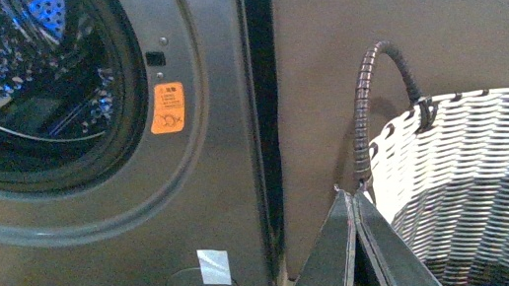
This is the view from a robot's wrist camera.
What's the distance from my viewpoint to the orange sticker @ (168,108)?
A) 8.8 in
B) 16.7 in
B) 16.7 in
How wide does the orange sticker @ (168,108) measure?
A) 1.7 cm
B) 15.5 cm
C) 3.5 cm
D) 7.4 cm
C) 3.5 cm
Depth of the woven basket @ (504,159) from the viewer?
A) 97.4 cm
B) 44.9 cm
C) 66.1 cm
B) 44.9 cm
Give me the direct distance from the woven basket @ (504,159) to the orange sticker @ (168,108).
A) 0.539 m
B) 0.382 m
B) 0.382 m
